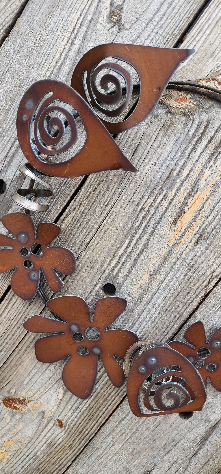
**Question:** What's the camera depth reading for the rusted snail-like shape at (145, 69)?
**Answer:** Estimated at 272 mm.

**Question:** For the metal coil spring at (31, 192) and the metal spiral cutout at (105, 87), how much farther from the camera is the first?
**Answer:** By about 46 mm.

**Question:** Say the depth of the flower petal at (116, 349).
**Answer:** About 342 mm.

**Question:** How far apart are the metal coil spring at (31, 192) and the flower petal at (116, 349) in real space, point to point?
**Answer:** They're about 160 mm apart.

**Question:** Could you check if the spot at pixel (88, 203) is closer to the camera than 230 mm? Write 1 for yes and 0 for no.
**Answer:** 0

